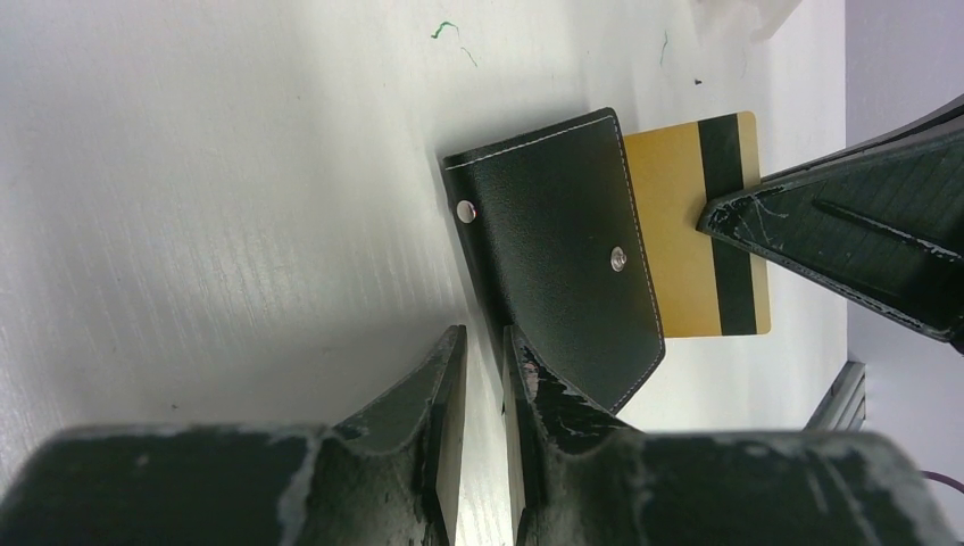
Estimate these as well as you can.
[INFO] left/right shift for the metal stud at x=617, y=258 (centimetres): right by 4.8
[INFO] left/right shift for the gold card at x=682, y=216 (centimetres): right by 7.5
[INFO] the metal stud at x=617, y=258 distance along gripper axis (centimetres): 3.5
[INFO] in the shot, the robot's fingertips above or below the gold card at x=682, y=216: below
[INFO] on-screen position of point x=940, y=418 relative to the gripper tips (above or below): below
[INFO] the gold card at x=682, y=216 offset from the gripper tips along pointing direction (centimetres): 5.2
